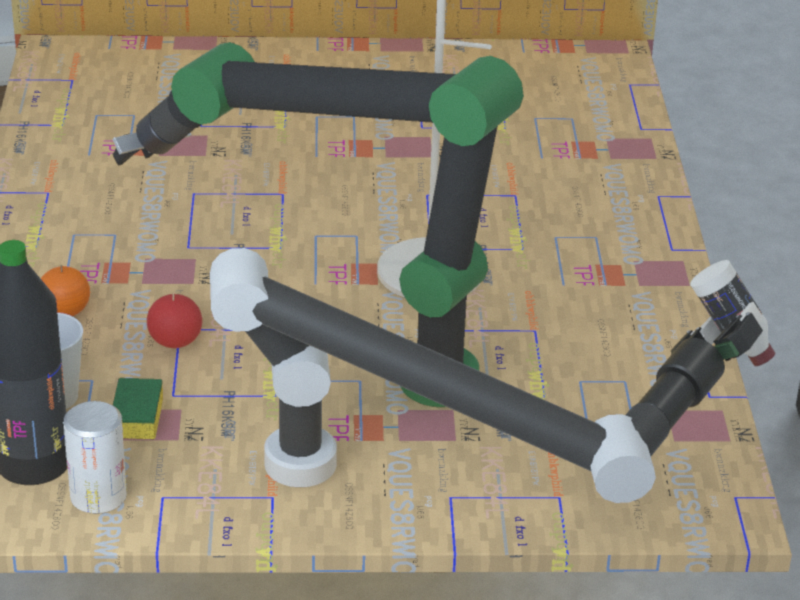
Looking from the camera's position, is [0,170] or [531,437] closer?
[531,437]

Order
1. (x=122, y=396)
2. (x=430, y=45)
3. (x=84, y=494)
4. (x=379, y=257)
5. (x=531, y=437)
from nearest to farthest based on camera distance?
(x=531, y=437) < (x=84, y=494) < (x=122, y=396) < (x=379, y=257) < (x=430, y=45)

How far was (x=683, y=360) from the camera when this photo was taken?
7.475 feet

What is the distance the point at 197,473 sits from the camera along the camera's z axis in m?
2.43

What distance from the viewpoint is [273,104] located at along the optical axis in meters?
2.48

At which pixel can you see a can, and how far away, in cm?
(95, 457), 231.5 cm

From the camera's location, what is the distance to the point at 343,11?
334.5cm

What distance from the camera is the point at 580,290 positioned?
277.6cm

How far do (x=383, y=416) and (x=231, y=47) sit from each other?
504 mm

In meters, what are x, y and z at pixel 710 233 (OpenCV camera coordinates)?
(0.630, -0.135, 4.097)

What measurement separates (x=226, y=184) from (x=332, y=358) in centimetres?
45.9

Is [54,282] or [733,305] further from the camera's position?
[54,282]

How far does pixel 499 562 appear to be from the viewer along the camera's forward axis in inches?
91.99

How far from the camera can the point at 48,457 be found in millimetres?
2393

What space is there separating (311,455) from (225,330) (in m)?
0.33

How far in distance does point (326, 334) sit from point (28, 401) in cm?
36.8

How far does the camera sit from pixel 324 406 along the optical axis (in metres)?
2.55

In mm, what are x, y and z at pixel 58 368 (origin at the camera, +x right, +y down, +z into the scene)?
(-397, 80, 2348)
